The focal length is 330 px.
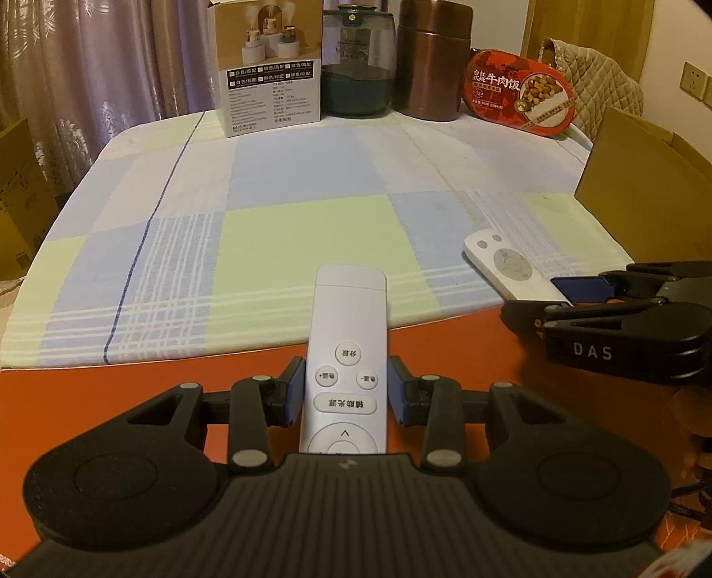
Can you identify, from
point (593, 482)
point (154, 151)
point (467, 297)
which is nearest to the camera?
point (593, 482)

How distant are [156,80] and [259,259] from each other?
122.4 cm

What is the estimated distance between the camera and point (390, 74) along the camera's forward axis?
40.7cm

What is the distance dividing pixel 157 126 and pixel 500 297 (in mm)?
520

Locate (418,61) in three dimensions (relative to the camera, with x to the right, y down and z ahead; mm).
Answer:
(99, -313, 389)

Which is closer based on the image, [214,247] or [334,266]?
[334,266]

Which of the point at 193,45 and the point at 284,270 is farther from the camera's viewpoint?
the point at 193,45

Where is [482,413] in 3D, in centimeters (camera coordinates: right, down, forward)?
(4.2, 4.1, 9.2)

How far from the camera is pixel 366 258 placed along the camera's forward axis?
0.238 meters

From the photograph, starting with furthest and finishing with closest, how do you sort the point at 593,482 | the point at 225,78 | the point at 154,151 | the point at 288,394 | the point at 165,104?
the point at 165,104
the point at 154,151
the point at 225,78
the point at 288,394
the point at 593,482

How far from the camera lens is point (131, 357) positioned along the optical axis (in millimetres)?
173

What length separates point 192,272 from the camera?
8.78 inches

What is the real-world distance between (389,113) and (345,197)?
247 mm

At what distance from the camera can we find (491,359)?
0.608 feet

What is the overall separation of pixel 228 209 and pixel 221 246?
0.049 metres

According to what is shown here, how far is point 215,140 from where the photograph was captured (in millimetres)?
373

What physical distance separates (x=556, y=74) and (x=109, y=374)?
0.683 metres

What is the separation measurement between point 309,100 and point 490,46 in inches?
19.96

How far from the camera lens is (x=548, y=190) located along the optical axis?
1.087 feet

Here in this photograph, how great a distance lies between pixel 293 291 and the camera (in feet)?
0.705

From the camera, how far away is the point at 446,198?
0.299 m

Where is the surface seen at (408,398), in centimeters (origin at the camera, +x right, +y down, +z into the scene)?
(2.0, 3.8, 10.5)

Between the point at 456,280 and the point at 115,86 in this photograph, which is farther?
the point at 115,86
